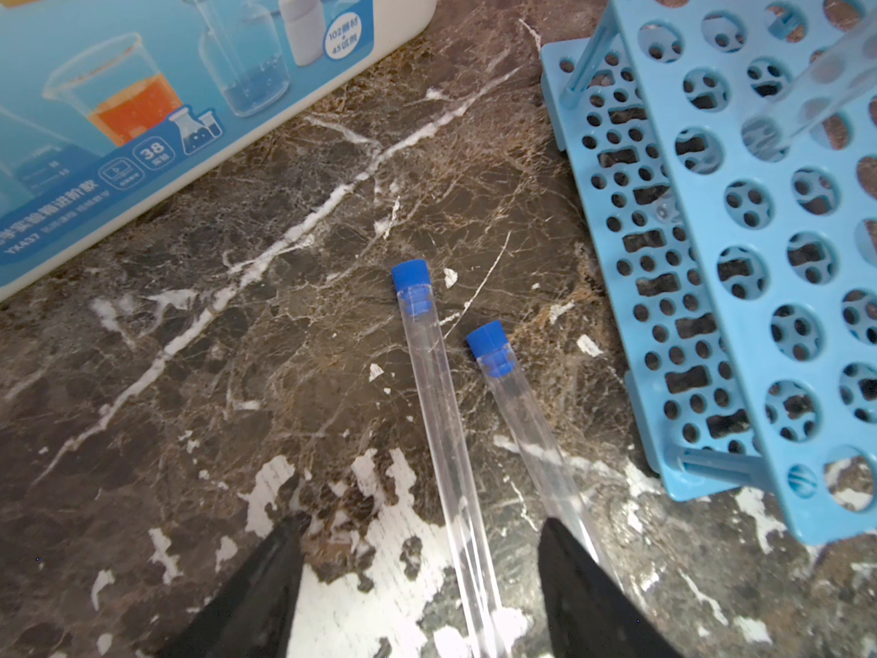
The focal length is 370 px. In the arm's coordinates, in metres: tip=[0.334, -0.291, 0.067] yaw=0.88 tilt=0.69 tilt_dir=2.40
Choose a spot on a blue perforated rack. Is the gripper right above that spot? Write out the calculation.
Blue perforated rack: pixel (838, 389)
Spot straight below the gripper: (409, 495)
Gap right in the picture ≈ 0.125 m
Gap up in the picture ≈ 0.035 m
Picture right, in the arm's axes = (cos(yaw), sin(yaw)) = (cos(0.88), sin(0.88)) = (0.637, 0.771)
Picture up, in the arm's axes = (-sin(yaw), cos(yaw)) = (-0.771, 0.637)
Move = gap right × picture right + gap up × picture up = 0.125 × (0.637, 0.771) + 0.035 × (-0.771, 0.637) = (0.053, 0.119) m
New position = tip + move = (0.334, -0.291) + (0.053, 0.119) = (0.387, -0.172) m
Distance to move = √(0.053² + 0.119²) = 0.130 m
Lined up (within 0.02 m)? 0.130 ≥ 0.02, so no
